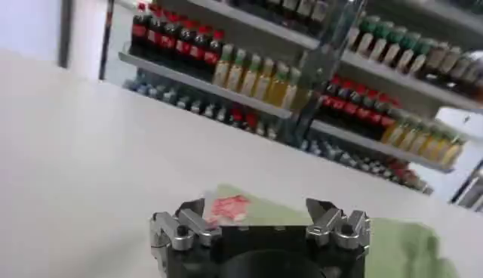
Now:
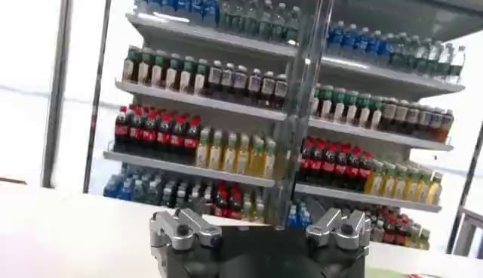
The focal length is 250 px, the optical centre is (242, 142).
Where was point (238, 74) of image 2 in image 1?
out of view
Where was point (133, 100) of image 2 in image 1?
[152, 0]
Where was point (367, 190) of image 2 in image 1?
[383, 140]
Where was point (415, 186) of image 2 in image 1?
[434, 144]
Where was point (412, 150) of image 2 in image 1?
[443, 108]
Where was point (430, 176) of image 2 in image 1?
[453, 138]
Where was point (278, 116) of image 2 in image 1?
[309, 44]
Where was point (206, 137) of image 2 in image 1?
[228, 53]
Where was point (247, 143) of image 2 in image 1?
[271, 68]
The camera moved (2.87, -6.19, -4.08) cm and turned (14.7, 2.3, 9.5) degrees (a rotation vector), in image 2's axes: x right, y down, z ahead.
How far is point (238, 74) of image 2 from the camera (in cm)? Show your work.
Same point in image 1: out of view, so can't triangulate
Depth by eye ≈ 131.8 cm
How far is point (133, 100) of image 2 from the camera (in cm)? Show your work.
Same point in image 1: (152, 0)
Lens distortion: small
With the camera's turn undone = (152, 0) rotated by (-14.7, -2.3, -9.5) degrees = (134, 89)
Disparity in y = 89 - 100 = -11 px
Pixels from centre = 89 - 142 = -53 px
Depth = (focal length · move down - pixels from centre · move ahead) / disparity = (250 · (-6.19) - (-53) · (-4.08)) / (-11) = (-1547.5 - 216.24) / (-11) = -1763.74 / (-11) = 160.3 cm
